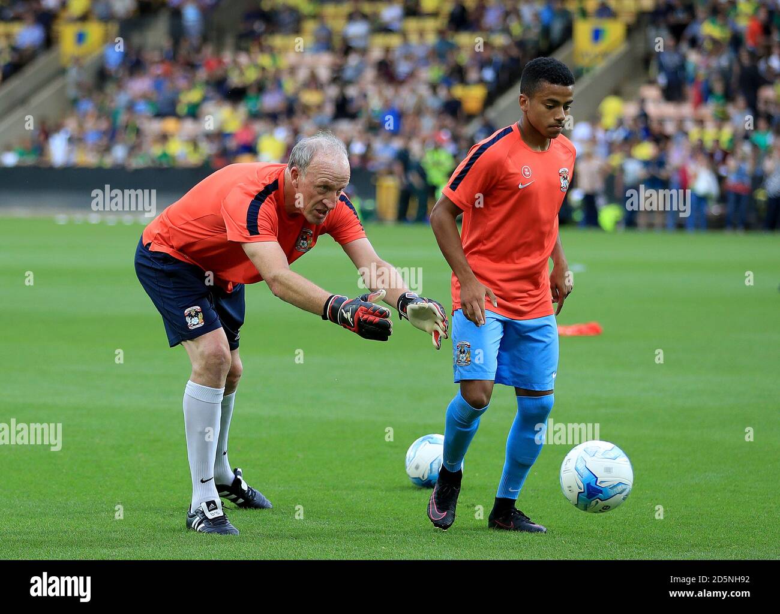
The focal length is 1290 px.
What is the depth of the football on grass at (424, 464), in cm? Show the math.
Opposite edges: (424, 435), (424, 488)
Actual size ~ 30.3 cm
Apparent size = 488 - 435 = 53 px
Distance = focal length * actual size / apparent size = 1290 * 30.3 / 53 = 737.5 cm
